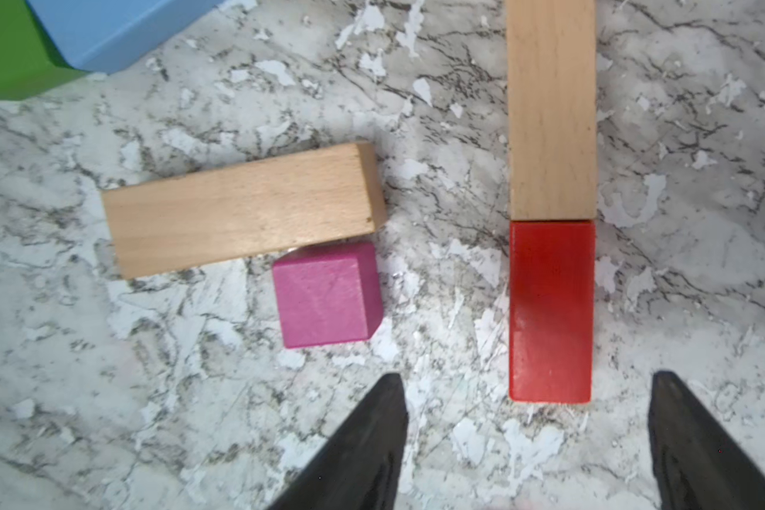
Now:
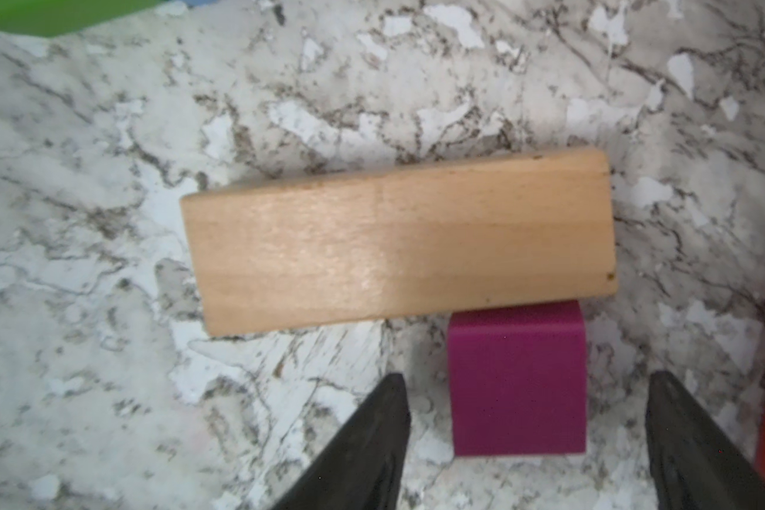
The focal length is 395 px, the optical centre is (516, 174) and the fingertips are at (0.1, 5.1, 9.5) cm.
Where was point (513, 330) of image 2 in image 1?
[314, 260]
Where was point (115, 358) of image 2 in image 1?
[69, 311]
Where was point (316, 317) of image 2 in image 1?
[189, 261]
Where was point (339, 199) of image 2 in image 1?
[197, 184]
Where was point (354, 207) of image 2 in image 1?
[207, 188]
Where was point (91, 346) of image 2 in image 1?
[52, 303]
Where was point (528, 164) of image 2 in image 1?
[310, 153]
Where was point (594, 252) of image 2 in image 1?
[355, 205]
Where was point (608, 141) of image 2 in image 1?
[381, 137]
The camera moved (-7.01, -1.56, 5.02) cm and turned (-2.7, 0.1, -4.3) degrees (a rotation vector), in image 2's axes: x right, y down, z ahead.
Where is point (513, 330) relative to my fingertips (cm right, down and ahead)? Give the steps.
Same point in image 1: (314, 260)
Lens distortion: small
Corrected for the turn = (314, 260) rotated by (2.7, -0.1, 4.3) degrees = (310, 226)
Disparity in x = 310 - 513 = -203 px
Pixels from centre = 310 - 516 = -206 px
Depth = (focal length × move right - pixels from centre × move ahead) / disparity = (395 × (-7.01) - (-206) × 5.02) / (-203) = (-2768.95 - (-1034.12)) / (-203) = -1734.83 / (-203) = 8.5 cm
Right of the camera ≈ -0.1 cm
Down from the camera ≈ 3.2 cm
Offset = (right, down, depth) - fingertips = (-0.1, 3.2, 8.5) - (0.1, 5.1, 9.5) = (-0.2, -1.9, -1.0) cm
Between the fingers? no
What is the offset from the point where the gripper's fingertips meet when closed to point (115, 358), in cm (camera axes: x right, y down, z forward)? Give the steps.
Same point in image 1: (69, 311)
Lens distortion: small
Corrected for the turn = (69, 311) rotated by (2.7, -0.1, 4.3) degrees = (65, 257)
Disparity in y = 257 - 358 = -101 px
Pixels from centre = 257 - 174 = 83 px
Depth = (focal length × move down - pixels from centre × move ahead) / disparity = (395 × (-1.56) - 83 × 5.02) / (-101) = (-616.2 - 416.66) / (-101) = -1032.86 / (-101) = 10.2 cm
Right of the camera ≈ -10.4 cm
Down from the camera ≈ 4.5 cm
Offset = (right, down, depth) - fingertips = (-10.4, 4.5, 10.2) - (0.1, 5.1, 9.5) = (-10.5, -0.6, 0.7) cm
Between the fingers? no
